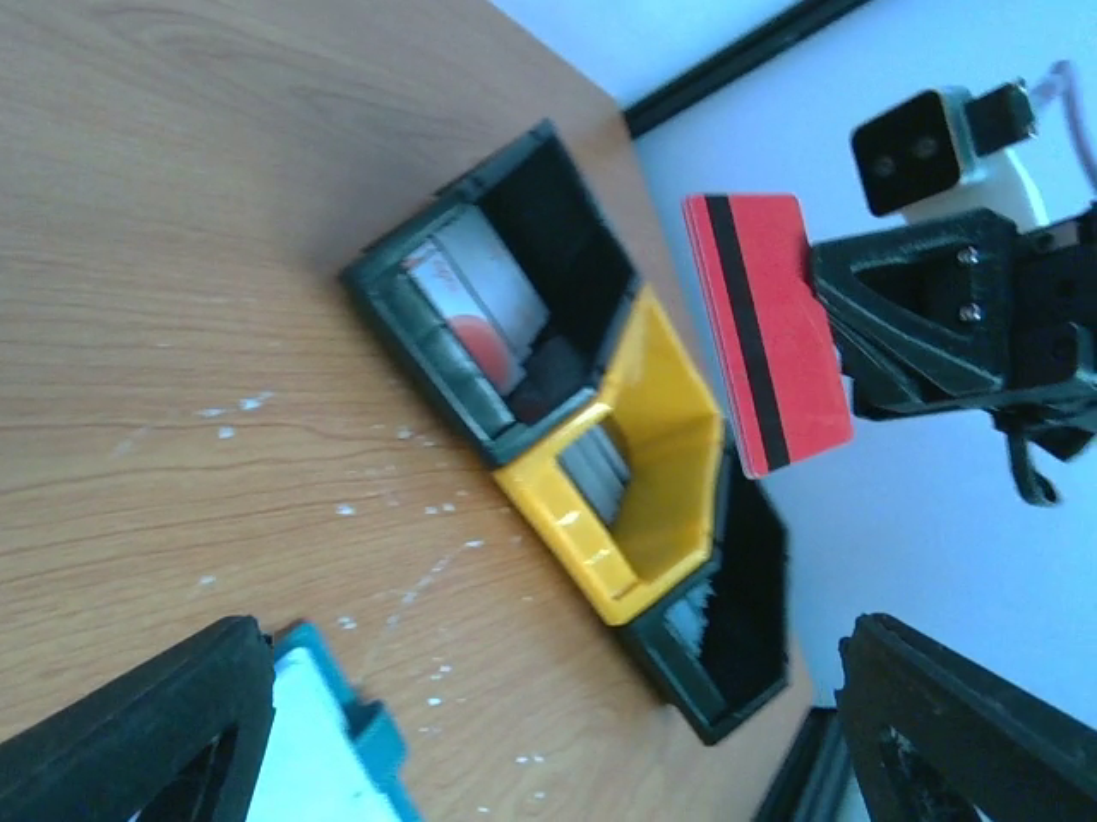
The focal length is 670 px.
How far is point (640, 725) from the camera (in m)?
0.41
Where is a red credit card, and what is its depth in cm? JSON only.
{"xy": [775, 343], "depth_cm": 20.5}
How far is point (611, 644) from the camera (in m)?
0.42
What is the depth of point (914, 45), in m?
0.67
